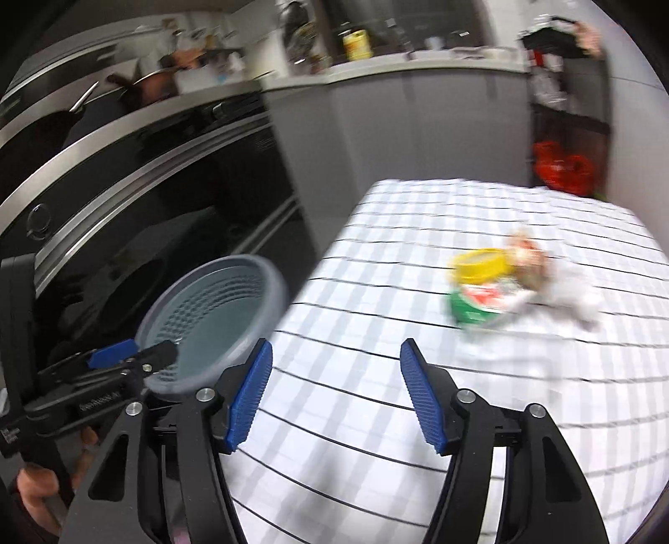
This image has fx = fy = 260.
Q1. In this picture, how far from the camera is pixel column 359, row 183? Reply in plain English.
A1. Depth: 1236mm.

Q2. Looking at this photo, would you say pixel column 509, row 155 is nearer to the camera than pixel column 275, row 338? (yes/no)
A2. no

Q3. For this image, determine the depth of pixel column 504, row 101. Reply in plain English.
A3. I'd estimate 666mm.

Q4. how far away is pixel column 461, row 211 from the camera in this shot
Reply in plain English.
A4. The camera is 402mm from pixel column 461, row 211.

Q5. Which of these two is further from the camera: pixel column 300, row 381, pixel column 458, row 397? Reply in plain English.
A5. Pixel column 300, row 381 is further.

